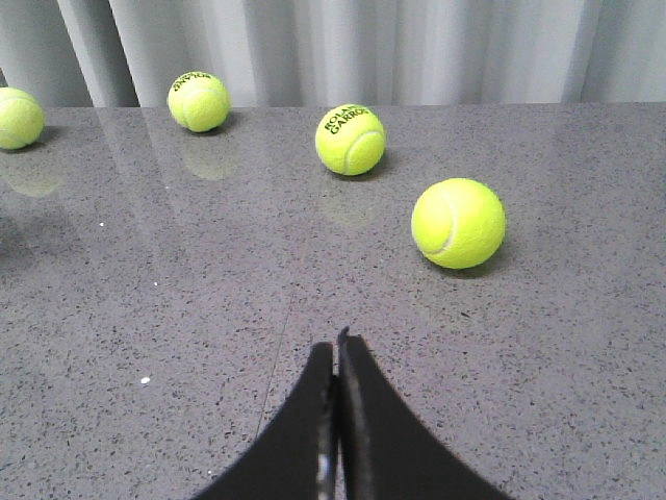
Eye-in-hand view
The estimated width of the tennis ball at (459, 219) is 65mm.
